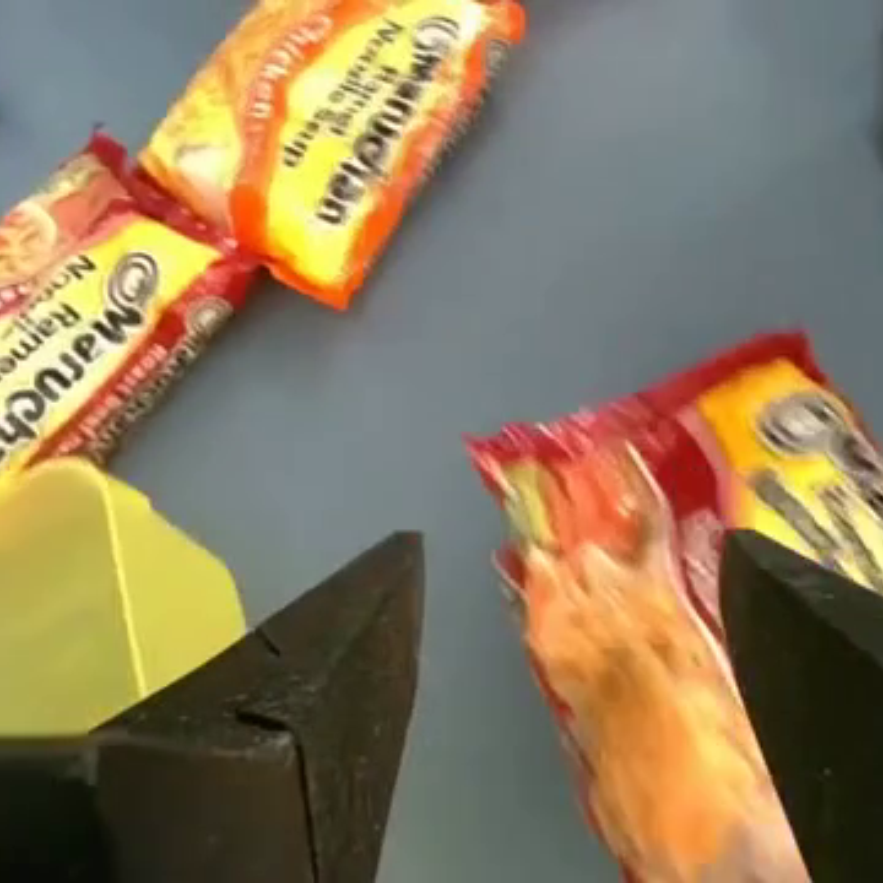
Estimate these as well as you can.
Question: On which side of the red Maruchan noodle packet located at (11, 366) does the gripper appear in the picture, right or left?
Answer: right

Question: Take the yellow bin located at (47, 602) as the reference point: in the frame, is the red Maruchan noodle packet up or down from it?
Answer: up

Question: Are the fingers to the left of the yellow bin located at (47, 602)?
Answer: Nope

